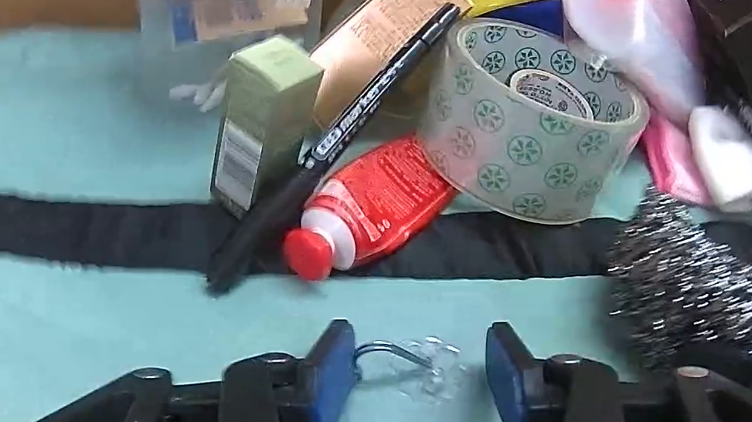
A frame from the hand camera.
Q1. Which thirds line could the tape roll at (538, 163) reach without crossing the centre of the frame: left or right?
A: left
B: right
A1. B

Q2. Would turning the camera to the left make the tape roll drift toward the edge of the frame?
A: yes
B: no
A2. A

